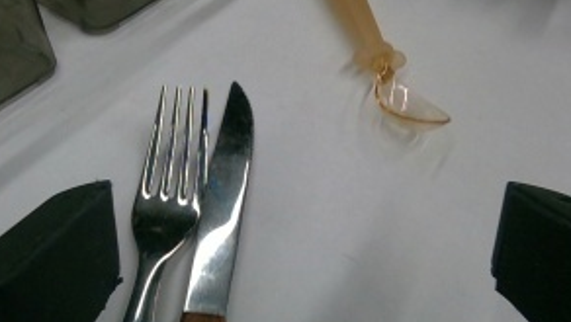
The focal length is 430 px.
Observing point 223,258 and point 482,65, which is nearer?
point 223,258

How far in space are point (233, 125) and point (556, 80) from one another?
0.573 ft

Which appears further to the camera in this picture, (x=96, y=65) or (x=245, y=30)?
(x=245, y=30)

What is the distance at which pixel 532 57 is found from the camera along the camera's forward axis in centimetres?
23.9

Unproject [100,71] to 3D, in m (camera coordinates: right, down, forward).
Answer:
(-0.083, -0.040, 0.188)

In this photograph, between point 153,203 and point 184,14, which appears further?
point 184,14

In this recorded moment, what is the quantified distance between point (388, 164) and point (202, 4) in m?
0.13

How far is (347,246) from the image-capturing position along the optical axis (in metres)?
0.15

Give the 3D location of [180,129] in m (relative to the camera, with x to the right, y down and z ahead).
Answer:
(-0.043, -0.013, 0.173)

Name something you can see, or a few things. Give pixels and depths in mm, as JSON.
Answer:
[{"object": "knife", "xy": [219, 231], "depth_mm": 143}, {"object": "fork", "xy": [163, 221], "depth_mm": 142}]

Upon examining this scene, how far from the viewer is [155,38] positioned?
8.16 inches

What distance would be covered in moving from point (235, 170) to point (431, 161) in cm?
8.3

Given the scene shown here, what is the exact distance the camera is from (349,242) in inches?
6.00

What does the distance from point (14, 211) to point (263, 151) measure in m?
0.09

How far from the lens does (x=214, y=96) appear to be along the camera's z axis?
188 mm

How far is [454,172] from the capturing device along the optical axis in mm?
180

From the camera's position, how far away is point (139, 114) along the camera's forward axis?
0.18 meters

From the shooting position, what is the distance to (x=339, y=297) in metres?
0.14
